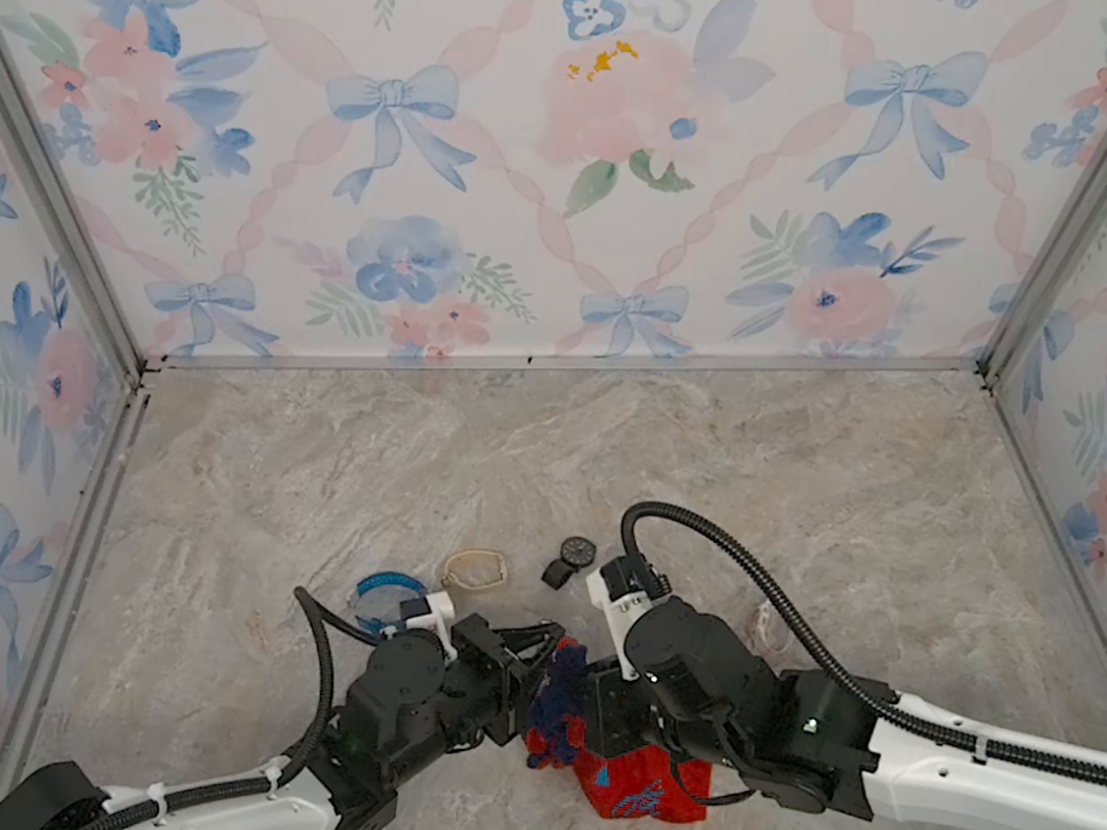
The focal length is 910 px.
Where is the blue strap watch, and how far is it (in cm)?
(380, 602), 100.7 cm
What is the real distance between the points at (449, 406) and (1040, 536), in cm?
73.4
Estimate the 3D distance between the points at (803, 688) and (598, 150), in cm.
68.0
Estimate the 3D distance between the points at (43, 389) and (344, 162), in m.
0.449
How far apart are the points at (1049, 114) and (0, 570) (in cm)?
124.2
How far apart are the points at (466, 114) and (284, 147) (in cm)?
21.2
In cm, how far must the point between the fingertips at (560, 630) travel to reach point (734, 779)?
24.3
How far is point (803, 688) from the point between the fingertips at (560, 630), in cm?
27.0
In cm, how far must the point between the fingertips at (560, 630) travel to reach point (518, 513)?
28.8
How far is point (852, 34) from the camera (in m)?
0.935
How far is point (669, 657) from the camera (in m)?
0.579
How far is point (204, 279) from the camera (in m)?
1.167
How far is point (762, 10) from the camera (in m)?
0.913
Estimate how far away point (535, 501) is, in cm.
109.3
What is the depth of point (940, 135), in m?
1.019
